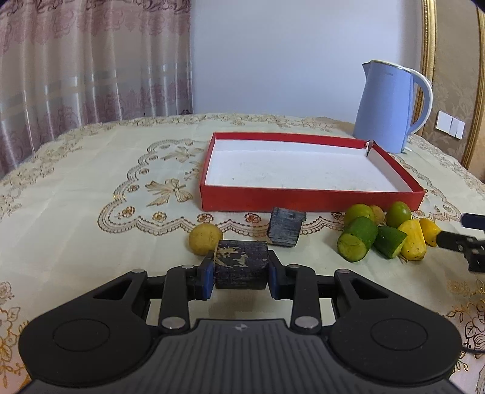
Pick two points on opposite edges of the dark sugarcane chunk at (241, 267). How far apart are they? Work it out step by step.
Physical size ≈ 3.1 cm
Opposite edges: (241, 240), (241, 289)
Size in the image = 289 − 240 = 49 px
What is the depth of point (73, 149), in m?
0.433
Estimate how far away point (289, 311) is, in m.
0.159
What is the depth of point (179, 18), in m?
0.976
